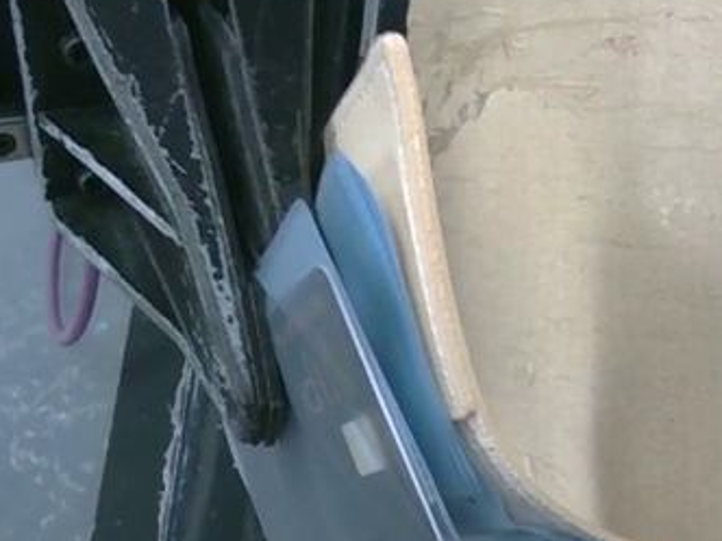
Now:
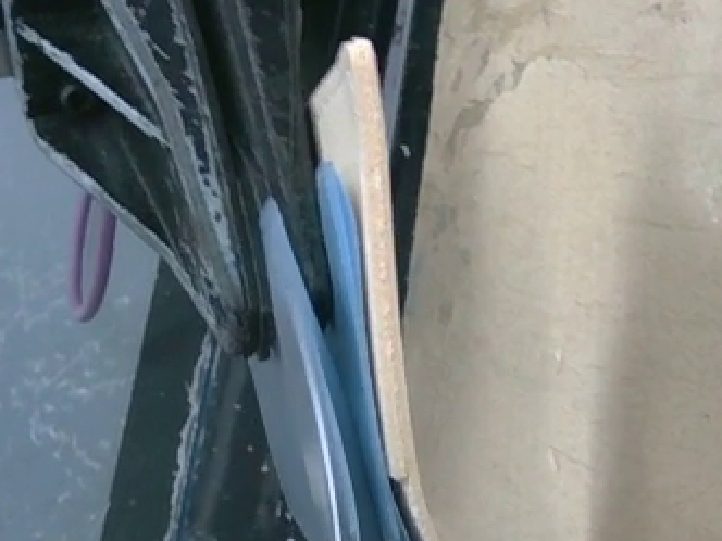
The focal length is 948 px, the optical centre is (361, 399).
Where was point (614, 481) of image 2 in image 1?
[587, 484]
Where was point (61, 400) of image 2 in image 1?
[41, 426]
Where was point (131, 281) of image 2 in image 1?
[109, 309]
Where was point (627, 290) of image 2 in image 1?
[592, 305]
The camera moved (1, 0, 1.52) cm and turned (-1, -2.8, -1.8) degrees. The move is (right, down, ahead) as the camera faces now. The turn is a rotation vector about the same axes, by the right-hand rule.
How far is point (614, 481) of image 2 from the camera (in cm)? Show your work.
Match in image 1: (587, 484)
Lens distortion: small
Corrected for the turn = (587, 484) rotated by (1, 2.8, 1.8) degrees = (634, 476)
Disparity in x = 634 - 614 = 20 px
Pixels from centre = 634 - 361 = 273 px
Depth = (focal length * move right - pixels from centre * move ahead) / disparity = (948 * 1 - 273 * 1.52) / 20 = (948 - 414.96) / 20 = 533.04 / 20 = 26.7 cm
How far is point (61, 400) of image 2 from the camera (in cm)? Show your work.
Match in image 1: (41, 426)
Lens distortion: small
Corrected for the turn = (41, 426) rotated by (1, 2.8, 1.8) degrees = (91, 400)
Disparity in x = 91 - 61 = 30 px
Pixels from centre = 91 - 361 = -270 px
Depth = (focal length * move right - pixels from centre * move ahead) / disparity = (948 * 1 - (-270) * 1.52) / 30 = (948 - (-410.4)) / 30 = 1358.4 / 30 = 45.3 cm
